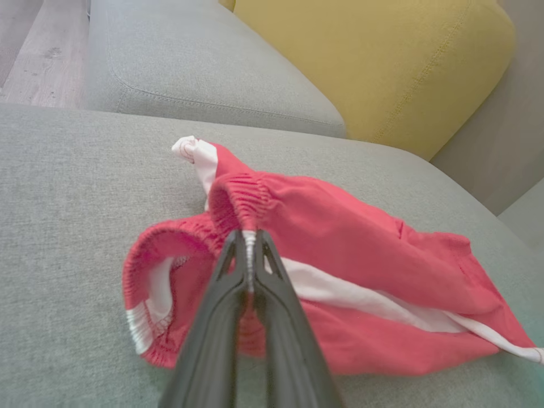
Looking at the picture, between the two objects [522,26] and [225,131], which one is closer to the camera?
[225,131]

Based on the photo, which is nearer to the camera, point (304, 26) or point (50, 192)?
point (50, 192)

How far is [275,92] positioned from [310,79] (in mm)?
341

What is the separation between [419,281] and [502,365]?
0.551ft

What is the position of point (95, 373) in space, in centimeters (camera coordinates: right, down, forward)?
(-8.3, 8.0, 11.8)

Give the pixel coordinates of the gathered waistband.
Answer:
[243,199]

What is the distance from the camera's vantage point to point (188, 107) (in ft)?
1.581

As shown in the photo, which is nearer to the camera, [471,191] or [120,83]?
[120,83]

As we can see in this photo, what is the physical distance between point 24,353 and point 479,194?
3.264 feet

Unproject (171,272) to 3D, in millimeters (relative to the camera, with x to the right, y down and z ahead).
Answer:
(-51, 35, 137)

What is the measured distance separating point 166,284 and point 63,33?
1724 millimetres

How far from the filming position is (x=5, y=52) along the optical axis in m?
0.957

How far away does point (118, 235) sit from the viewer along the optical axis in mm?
175

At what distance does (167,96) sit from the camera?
0.463 metres

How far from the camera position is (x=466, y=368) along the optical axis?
231 mm

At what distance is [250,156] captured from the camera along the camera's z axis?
0.321 m

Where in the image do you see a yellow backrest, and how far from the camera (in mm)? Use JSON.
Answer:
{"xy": [378, 62], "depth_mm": 706}

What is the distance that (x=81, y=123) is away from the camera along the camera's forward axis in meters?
0.251

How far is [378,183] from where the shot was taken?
1.354 feet
